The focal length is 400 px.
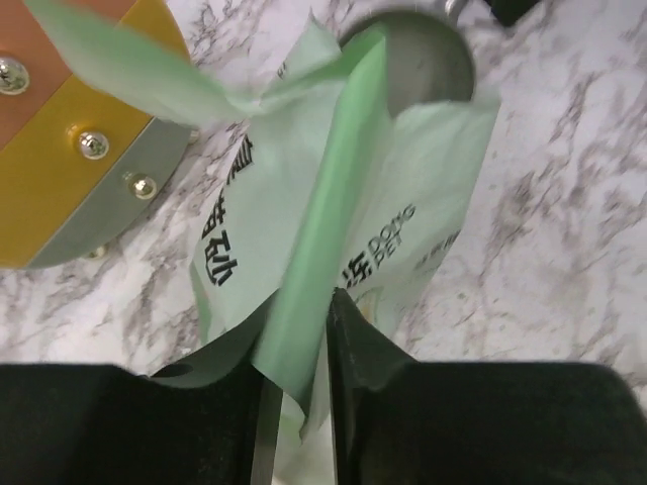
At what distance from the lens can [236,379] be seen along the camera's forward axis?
0.067 meters

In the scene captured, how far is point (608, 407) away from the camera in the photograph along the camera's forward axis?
0.032 metres

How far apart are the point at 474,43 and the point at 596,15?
0.148m

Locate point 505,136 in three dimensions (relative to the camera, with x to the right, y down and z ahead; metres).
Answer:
(0.192, -0.119, 0.423)

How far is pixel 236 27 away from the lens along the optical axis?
463 mm

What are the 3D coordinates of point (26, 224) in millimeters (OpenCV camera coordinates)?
(-217, -17, 282)

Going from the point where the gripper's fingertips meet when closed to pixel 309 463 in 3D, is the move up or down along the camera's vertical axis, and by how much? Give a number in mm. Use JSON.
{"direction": "down", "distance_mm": 176}

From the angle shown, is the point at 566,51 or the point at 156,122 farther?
the point at 566,51

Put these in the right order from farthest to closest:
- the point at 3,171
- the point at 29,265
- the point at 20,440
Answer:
1. the point at 29,265
2. the point at 3,171
3. the point at 20,440

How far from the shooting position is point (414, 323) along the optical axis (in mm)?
381

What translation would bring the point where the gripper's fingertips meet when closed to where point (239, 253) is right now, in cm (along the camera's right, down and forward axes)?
(-2.8, -1.6, 0.8)

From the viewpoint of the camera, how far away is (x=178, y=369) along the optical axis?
0.074 m

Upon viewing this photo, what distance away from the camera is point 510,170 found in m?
0.415

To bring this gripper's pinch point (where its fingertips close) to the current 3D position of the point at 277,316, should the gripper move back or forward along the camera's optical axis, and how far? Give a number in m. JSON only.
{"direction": "back", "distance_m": 0.042}

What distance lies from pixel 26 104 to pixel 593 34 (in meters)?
0.555

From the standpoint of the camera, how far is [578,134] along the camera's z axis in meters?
0.422

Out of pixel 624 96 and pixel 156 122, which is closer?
pixel 156 122

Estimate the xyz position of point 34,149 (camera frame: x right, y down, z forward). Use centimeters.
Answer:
(-19.0, -6.4, 25.5)

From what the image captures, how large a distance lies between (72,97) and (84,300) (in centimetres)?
21.7

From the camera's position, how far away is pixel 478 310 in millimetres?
383

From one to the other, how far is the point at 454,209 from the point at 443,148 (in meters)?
0.035

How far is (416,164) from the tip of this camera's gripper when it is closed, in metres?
0.074

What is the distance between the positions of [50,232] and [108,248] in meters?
0.102

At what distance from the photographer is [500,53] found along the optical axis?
447 mm

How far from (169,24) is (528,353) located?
0.416 m

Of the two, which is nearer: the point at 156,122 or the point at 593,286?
the point at 156,122

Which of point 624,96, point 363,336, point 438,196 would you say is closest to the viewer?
point 363,336
